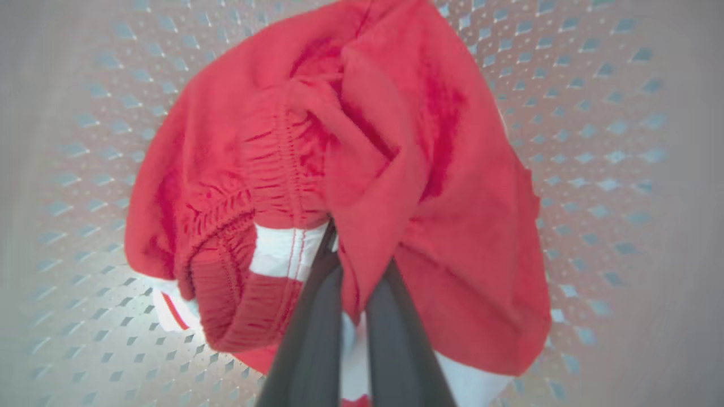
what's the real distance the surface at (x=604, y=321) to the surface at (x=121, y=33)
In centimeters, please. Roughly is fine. My estimate is 22 centimeters.
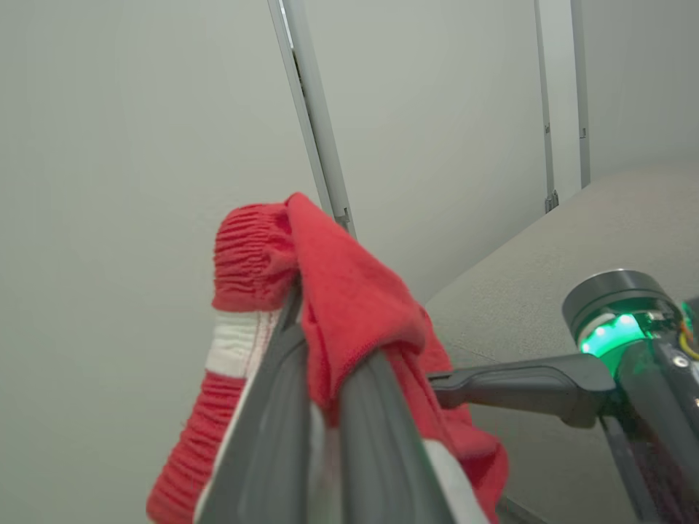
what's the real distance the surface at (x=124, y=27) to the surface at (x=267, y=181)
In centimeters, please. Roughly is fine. My estimate is 32 centimeters.
